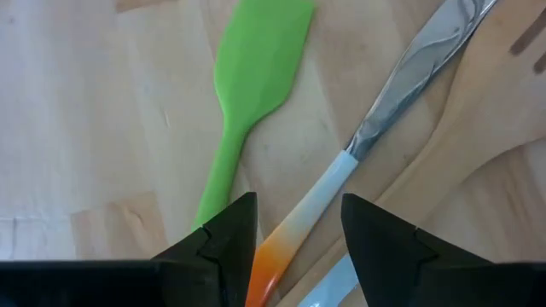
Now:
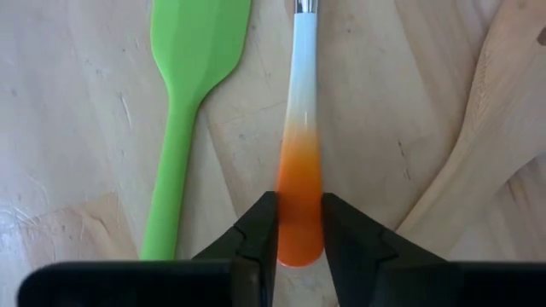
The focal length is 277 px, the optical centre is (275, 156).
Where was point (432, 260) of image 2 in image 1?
on the gripper
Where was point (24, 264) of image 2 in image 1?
hidden
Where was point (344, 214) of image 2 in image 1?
on the gripper
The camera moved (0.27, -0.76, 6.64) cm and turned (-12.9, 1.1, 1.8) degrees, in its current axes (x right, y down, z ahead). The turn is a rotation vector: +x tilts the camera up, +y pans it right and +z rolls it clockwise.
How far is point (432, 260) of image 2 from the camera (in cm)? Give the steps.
Match in image 1: it moves with the camera, so can't triangulate
Depth ~ 5.8 cm
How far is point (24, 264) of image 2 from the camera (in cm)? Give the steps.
Match in image 1: hidden, so can't triangulate
Depth ~ 10.7 cm
